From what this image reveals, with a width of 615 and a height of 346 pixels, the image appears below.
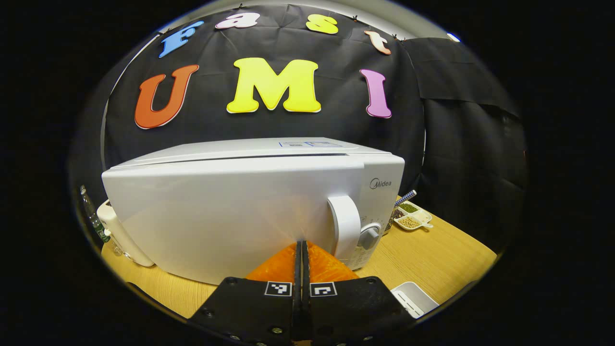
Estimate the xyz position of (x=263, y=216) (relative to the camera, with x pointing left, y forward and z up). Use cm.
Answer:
(3.6, 11.8, -3.8)

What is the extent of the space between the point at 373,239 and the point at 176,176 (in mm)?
215

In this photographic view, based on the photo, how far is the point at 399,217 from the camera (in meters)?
0.38

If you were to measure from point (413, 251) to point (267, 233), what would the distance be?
1.150ft

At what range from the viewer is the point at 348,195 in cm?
13.4

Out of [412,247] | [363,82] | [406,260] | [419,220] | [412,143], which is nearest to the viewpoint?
[406,260]

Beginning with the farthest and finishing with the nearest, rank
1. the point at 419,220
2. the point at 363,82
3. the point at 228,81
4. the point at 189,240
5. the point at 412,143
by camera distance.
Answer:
1. the point at 412,143
2. the point at 363,82
3. the point at 228,81
4. the point at 419,220
5. the point at 189,240

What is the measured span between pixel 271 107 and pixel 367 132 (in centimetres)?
41.5

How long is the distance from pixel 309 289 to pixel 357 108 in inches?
26.74

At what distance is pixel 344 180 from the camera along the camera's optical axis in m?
0.13

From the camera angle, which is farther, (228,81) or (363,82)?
(363,82)

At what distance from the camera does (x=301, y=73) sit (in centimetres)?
47.8

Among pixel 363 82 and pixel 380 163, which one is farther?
pixel 363 82

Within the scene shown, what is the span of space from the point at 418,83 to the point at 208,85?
1078mm

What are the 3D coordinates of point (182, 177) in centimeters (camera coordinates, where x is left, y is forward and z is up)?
(9.7, 9.0, -0.2)

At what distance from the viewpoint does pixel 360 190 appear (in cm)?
13.7

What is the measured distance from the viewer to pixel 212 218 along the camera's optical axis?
10.7 cm

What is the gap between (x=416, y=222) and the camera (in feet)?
1.16

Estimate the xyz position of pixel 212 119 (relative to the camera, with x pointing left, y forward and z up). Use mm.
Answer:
(325, 423, 216)

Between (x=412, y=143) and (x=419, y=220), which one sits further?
(x=412, y=143)

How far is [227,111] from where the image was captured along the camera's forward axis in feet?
1.43

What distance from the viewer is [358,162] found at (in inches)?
5.13

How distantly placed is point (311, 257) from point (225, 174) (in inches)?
3.85
